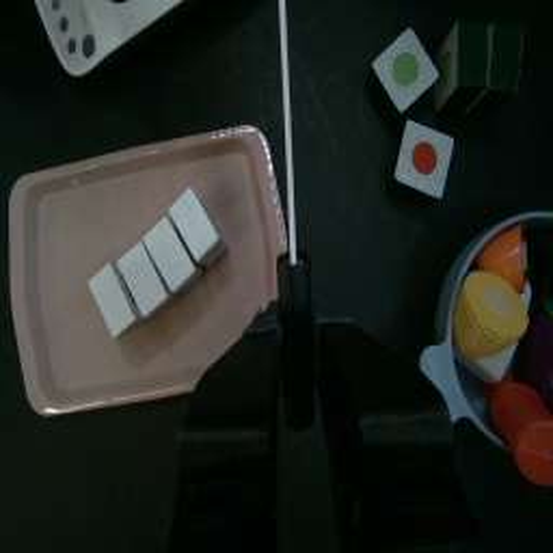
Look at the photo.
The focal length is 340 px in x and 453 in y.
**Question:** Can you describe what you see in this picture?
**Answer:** Your gripper holds a thin blade with a black handle over a dark surface, with white blocks on a pink tray to the left, small dotted blocks at the upper right, and a bowl of colorful toy food on the right.

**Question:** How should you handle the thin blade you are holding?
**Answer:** Grip its handle firmly and move slowly.

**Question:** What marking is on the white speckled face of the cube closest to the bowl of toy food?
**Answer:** It has a red dot in the middle of its speckled white face.

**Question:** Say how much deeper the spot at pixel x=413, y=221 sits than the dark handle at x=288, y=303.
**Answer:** About 5.7 inches.

